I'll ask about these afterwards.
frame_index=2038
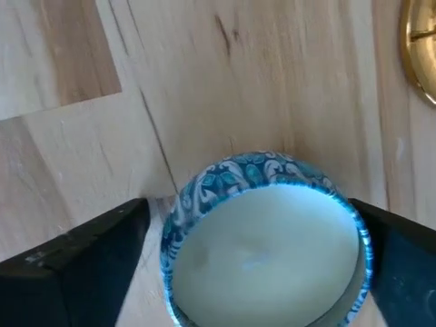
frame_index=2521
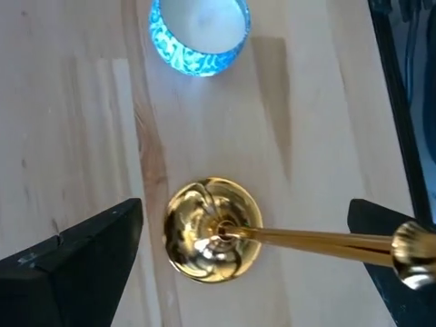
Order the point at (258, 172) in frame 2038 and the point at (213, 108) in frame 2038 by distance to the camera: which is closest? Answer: point at (258, 172) in frame 2038
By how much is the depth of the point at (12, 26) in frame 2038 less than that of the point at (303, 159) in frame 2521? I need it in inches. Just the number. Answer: 5.4
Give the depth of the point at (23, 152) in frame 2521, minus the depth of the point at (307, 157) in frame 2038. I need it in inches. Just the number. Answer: 2.3
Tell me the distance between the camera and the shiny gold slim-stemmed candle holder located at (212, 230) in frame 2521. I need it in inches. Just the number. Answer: 7.1
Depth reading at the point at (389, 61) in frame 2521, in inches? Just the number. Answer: 11.0
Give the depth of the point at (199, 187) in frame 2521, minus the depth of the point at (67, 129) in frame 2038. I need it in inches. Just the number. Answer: 3.7
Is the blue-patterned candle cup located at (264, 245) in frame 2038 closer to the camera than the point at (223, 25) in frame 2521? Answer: yep
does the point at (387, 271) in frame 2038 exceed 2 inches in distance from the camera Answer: yep
